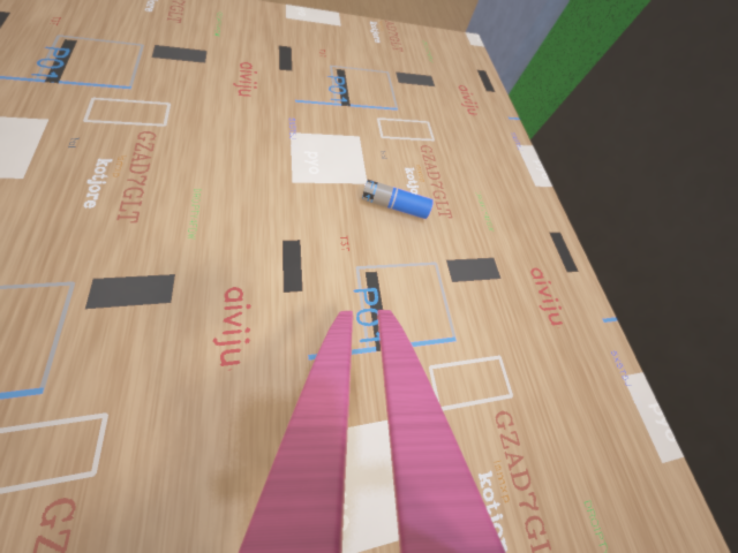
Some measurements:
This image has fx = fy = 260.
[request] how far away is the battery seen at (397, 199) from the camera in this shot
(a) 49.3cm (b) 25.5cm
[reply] b
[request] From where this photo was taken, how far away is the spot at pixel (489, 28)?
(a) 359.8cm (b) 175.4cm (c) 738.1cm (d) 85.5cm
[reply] b
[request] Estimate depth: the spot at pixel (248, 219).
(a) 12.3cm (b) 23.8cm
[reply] b
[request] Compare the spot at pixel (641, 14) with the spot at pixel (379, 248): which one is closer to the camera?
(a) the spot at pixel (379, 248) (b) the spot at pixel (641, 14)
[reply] a
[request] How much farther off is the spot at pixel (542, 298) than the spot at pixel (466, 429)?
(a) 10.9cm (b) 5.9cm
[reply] b
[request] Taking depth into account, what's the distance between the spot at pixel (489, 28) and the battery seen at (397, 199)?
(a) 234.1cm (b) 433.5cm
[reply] a
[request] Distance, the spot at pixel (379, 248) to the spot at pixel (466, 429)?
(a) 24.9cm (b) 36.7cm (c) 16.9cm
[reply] c
